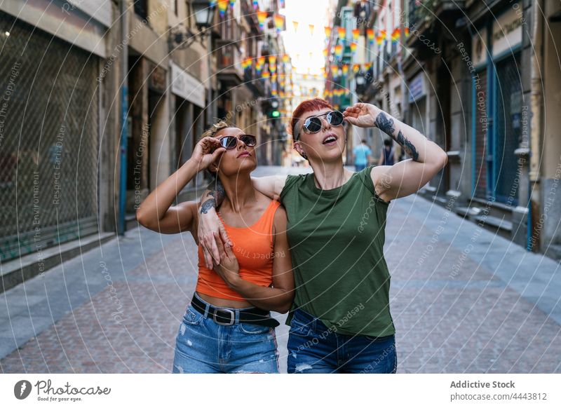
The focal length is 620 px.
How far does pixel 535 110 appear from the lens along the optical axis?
9.70m

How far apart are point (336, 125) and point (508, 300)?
4890 millimetres

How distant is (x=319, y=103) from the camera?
2516 mm

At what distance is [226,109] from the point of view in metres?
27.4

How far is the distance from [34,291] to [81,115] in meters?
4.20

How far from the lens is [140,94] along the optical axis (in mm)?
14055

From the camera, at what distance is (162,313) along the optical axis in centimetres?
623

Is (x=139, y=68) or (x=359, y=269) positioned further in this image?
(x=139, y=68)

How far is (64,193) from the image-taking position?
987cm

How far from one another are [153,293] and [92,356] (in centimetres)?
222

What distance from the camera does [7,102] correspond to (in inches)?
301

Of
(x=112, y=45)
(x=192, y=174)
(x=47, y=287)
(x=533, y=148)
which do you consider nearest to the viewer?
(x=192, y=174)

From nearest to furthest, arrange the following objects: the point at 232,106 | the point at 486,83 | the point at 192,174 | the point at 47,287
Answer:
the point at 192,174 < the point at 47,287 < the point at 486,83 < the point at 232,106

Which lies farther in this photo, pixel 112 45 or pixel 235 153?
pixel 112 45

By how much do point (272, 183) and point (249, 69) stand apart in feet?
94.0

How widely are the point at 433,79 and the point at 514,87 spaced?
6.61 metres

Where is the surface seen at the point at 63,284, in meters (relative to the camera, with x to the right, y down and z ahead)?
(-2.61, 0.97, 7.50)

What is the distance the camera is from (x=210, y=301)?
8.27 ft

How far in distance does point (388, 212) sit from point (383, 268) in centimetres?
1293

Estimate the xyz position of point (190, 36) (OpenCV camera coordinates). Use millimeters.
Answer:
(-2104, -3906, 14531)

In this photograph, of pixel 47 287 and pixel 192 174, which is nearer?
pixel 192 174

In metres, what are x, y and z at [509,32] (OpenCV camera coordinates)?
(4.32, -3.23, 11.73)

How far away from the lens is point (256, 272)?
8.04 feet
